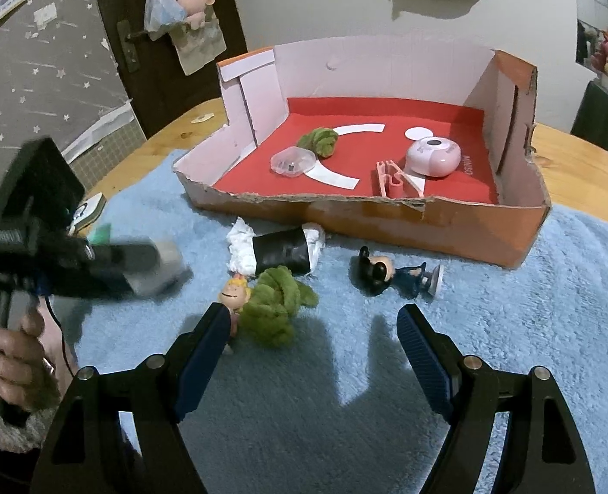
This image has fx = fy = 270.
### What's the camera's distance to the green fuzzy toy at (275, 307)? (in inches)
5 inches.

### Need depth of the pink clip at (394, 180) from the camera. (in inches)
7 inches.

### Please identify which of the dark-haired figurine at (394, 275) and the surface at (392, 378) is nearest the camera.
The surface at (392, 378).

### How long would a straight line from the towel at (529, 328) to the pink clip at (394, 180) be? (in inches)
6 inches.

### What's the depth of the towel at (529, 328) in this frame? (in inches)
4 inches.

### If I'm looking through this camera, how far away is the torn cardboard box at (464, 230)? (in inches)
5 inches.

### Need the farther of the surface at (317, 278) and the surface at (404, 133) from the camera.
The surface at (404, 133).

